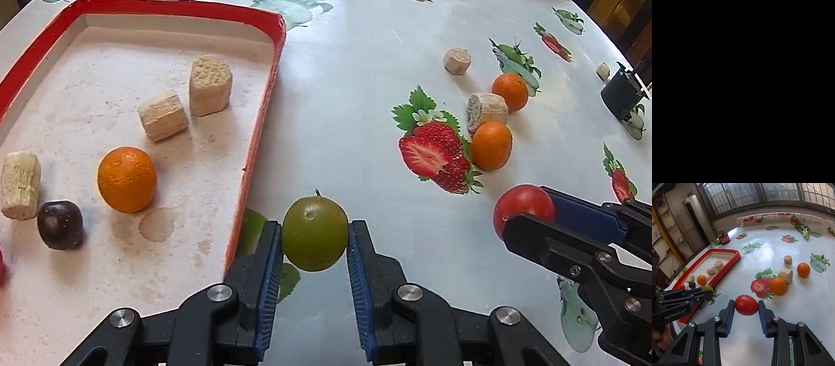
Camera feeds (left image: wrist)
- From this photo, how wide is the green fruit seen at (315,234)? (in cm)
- approx. 2.4 centimeters
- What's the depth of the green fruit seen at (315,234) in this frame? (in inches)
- approx. 4.4 inches
